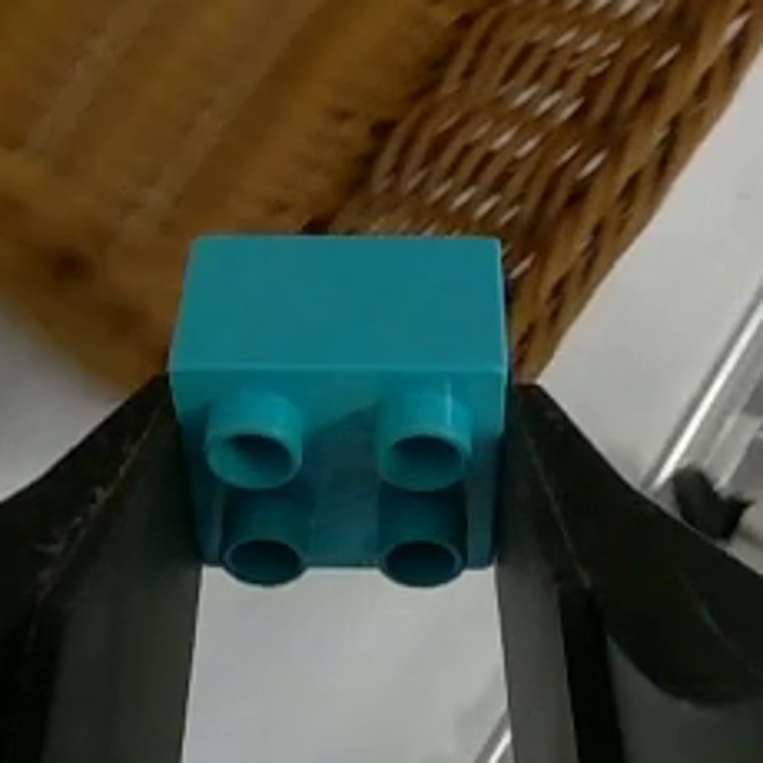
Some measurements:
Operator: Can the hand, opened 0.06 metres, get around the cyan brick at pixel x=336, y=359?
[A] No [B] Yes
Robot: B
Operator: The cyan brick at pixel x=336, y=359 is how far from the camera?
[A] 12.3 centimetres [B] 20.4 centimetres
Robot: A
